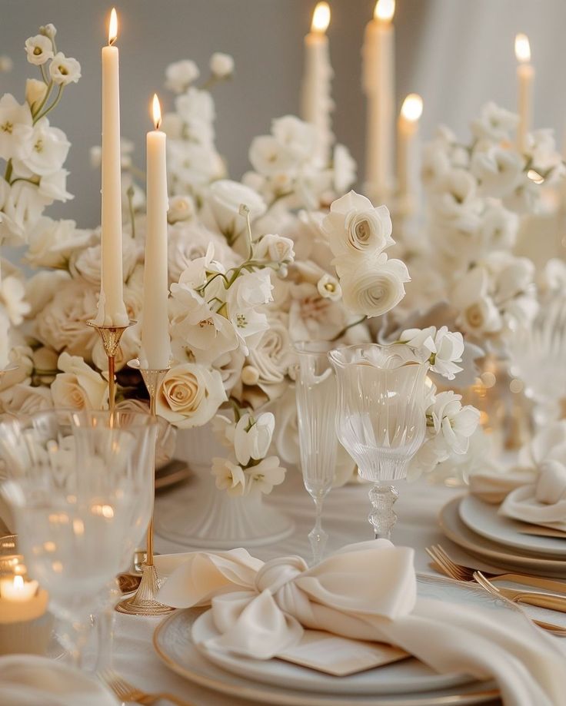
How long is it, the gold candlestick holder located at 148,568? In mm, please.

199 mm.

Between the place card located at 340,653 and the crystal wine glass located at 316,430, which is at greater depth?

The crystal wine glass.

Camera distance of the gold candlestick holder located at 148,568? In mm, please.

1154 mm.

